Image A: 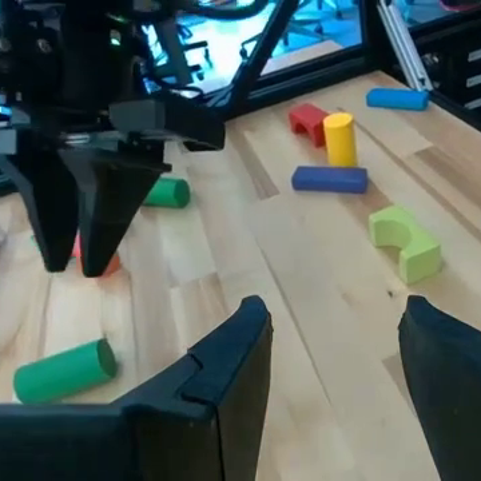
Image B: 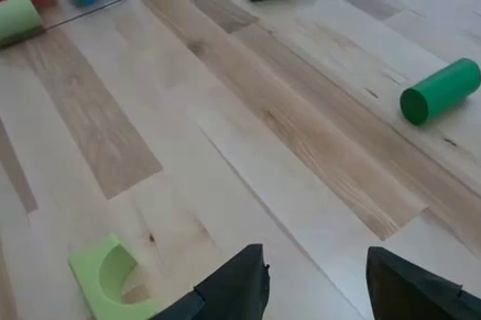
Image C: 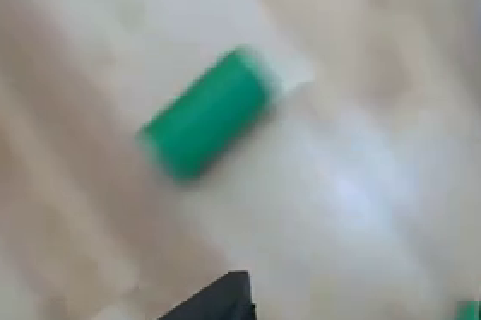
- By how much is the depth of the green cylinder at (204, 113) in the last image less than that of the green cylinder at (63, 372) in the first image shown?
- 58 mm.
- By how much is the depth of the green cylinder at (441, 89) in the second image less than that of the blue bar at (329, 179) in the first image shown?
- 167 mm.
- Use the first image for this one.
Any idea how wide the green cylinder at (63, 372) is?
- 32 mm.
